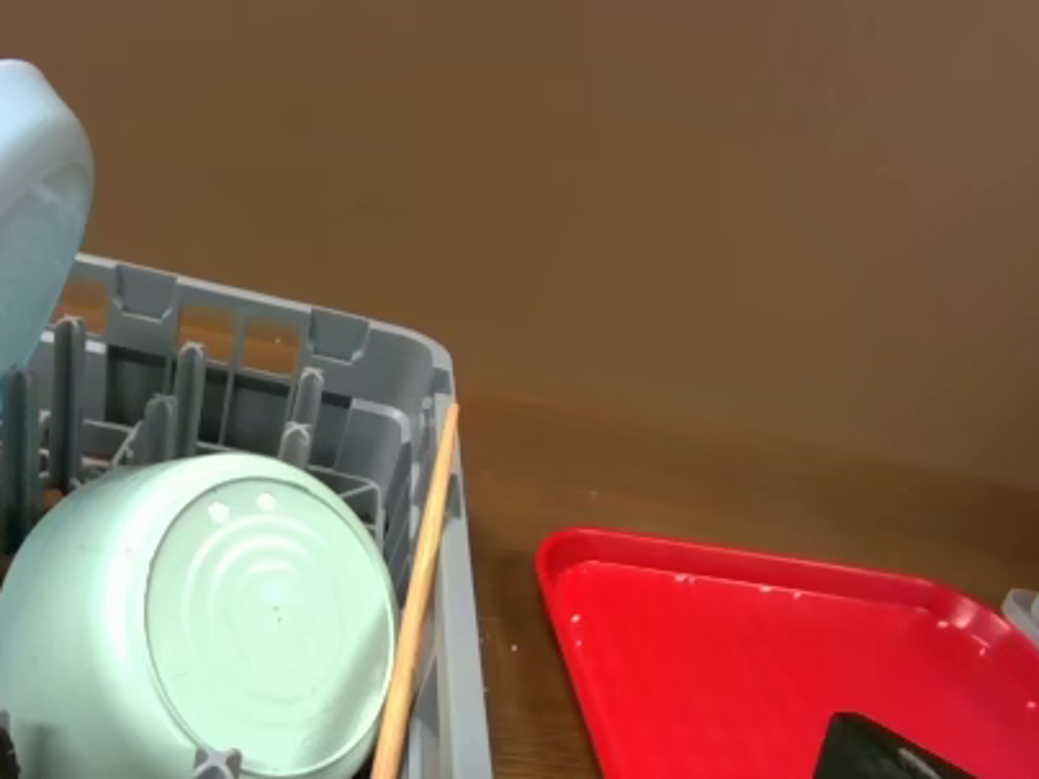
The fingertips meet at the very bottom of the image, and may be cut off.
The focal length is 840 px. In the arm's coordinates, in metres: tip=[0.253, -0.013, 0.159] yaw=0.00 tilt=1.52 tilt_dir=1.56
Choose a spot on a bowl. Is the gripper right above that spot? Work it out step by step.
Bowl: pixel (196, 641)
Going straight down, the gripper lands: below the image
Gap right in the image: about -0.037 m
Gap up in the image: about 0.090 m
Image right, in the arm's axes = (cos(yaw), sin(yaw)) = (cos(0.00), sin(0.00)) = (1.000, 0.000)
Image up, in the arm's axes = (-sin(yaw), cos(yaw)) = (0.000, 1.000)
Move = gap right * image right + gap up * image up = -0.037 * (1.000, 0.000) + 0.090 * (0.000, 1.000) = (-0.037, 0.090) m
New position = tip + move = (0.253, -0.013) + (-0.037, 0.090) = (0.216, 0.077) m
Length of the move = sqrt((-0.037)^2 + 0.090^2) = 0.097 m
Lined up (within 0.02 m)? 0.097 >= 0.02, so no
